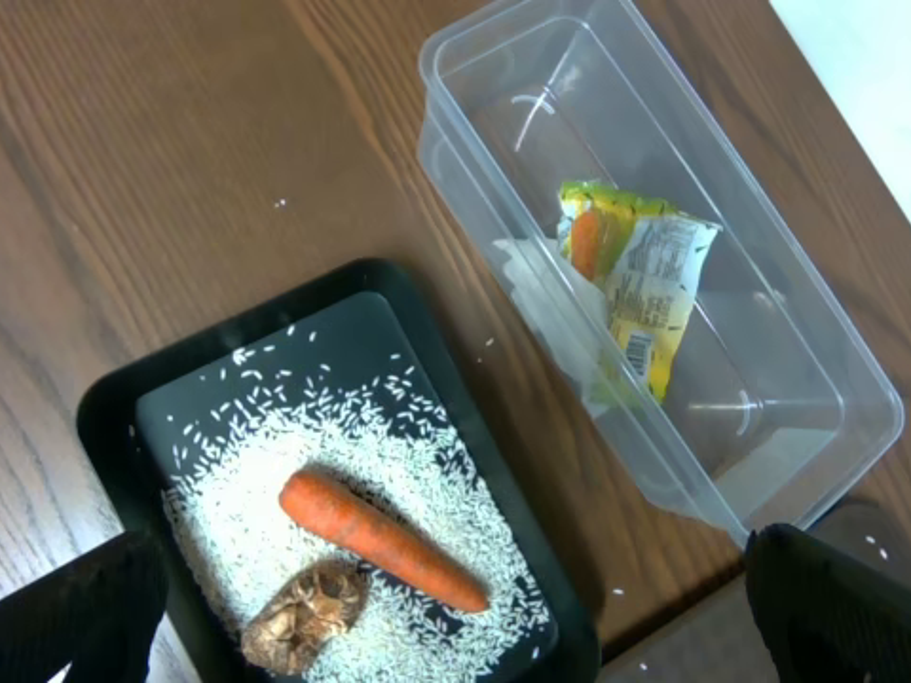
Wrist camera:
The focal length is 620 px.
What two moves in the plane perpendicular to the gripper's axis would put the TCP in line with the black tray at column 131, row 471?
7.0 in to the left / 5.5 in down.
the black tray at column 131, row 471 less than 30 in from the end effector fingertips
Yes.
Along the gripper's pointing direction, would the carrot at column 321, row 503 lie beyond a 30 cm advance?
No.
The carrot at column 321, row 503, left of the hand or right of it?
Left.
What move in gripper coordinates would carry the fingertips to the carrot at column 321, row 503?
2.9 in to the left / 6.0 in down / 7.4 in forward.
